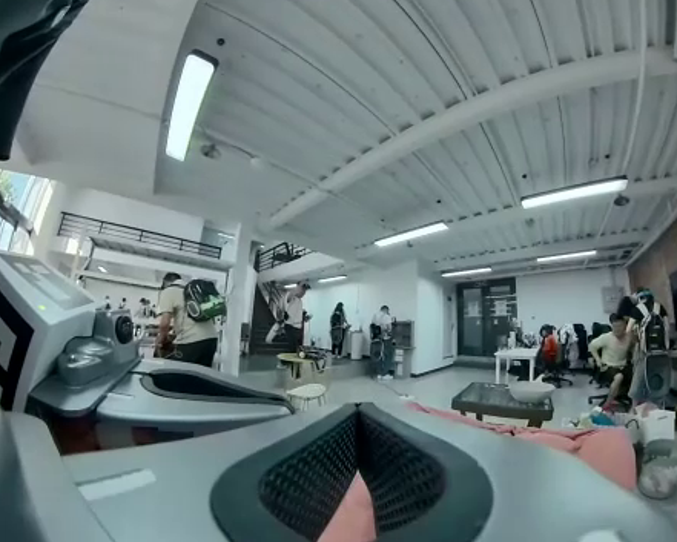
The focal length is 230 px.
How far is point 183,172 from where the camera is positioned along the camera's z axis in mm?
2622

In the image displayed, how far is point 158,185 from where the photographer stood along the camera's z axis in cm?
270.6

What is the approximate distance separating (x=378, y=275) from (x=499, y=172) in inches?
140.46

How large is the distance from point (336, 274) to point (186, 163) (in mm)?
3953

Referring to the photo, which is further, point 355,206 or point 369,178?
point 355,206

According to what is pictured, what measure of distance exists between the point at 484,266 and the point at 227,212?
5.097 meters

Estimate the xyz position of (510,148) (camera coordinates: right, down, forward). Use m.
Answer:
(1.691, -1.277, 1.853)

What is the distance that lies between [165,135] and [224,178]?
1014 millimetres

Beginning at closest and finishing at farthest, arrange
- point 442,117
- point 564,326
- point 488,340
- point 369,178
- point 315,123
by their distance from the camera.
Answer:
1. point 442,117
2. point 315,123
3. point 369,178
4. point 564,326
5. point 488,340

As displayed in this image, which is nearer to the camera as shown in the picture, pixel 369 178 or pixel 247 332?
pixel 369 178

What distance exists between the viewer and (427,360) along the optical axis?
4.747 m

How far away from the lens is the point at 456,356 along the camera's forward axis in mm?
5178

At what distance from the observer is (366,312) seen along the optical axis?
5.507 metres

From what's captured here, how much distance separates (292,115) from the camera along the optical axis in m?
1.892

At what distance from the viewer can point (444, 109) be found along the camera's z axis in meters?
1.650

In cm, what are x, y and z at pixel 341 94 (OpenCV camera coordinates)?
(0.2, -142.8, 165.3)

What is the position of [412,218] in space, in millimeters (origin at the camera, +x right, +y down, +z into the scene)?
(1181, -859, 3619)

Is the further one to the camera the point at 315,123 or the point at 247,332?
the point at 247,332

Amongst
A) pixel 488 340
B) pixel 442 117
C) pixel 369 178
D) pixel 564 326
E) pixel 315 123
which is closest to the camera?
pixel 442 117

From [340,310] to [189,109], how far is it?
4.778 m

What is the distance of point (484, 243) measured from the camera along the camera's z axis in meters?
4.138

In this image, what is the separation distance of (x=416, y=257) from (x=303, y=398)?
3.987 m

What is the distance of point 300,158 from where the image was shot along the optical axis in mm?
2467
